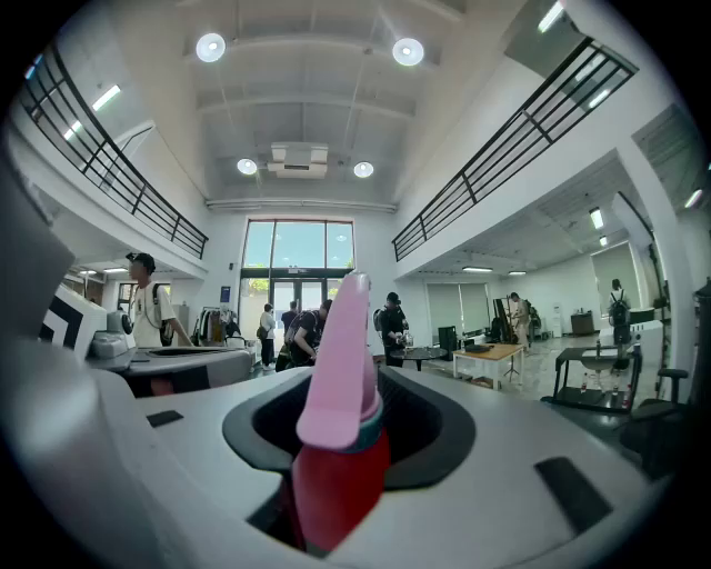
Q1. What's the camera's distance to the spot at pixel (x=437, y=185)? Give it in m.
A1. 2.534

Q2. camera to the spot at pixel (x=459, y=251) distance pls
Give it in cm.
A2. 270.6

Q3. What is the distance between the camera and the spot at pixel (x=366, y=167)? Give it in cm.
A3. 299.6

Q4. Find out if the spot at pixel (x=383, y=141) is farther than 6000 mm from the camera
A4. no

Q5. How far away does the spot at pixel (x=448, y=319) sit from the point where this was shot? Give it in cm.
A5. 416.4

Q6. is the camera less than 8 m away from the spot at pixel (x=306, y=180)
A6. yes

